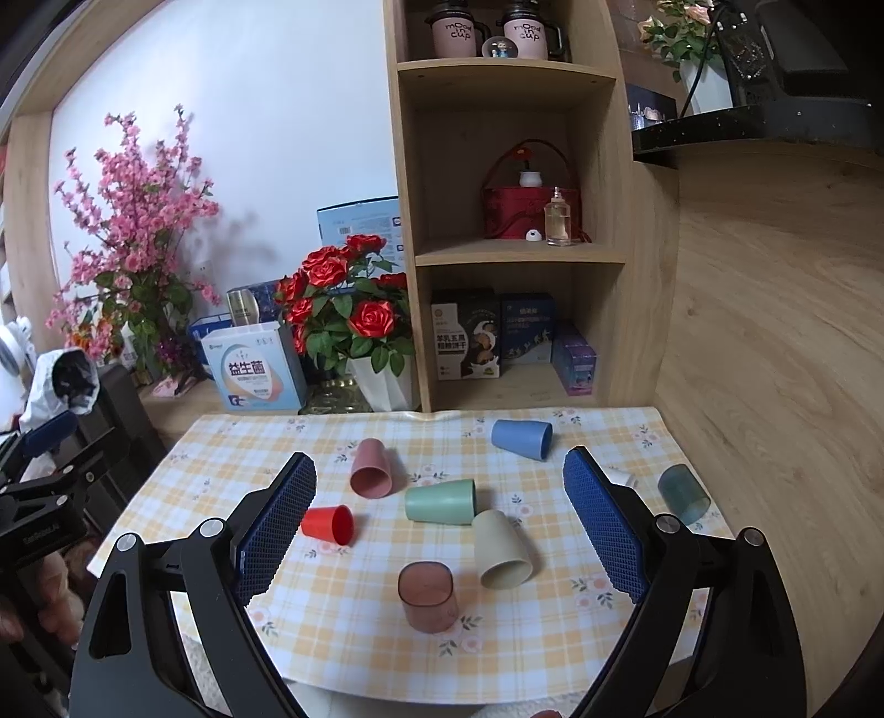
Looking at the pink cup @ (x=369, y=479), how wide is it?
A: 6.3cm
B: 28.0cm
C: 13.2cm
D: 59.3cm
A
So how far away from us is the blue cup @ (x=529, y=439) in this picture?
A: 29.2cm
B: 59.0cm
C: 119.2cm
B
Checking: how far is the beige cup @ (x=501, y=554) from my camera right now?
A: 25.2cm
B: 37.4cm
B
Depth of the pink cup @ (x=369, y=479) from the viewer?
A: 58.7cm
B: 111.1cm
A
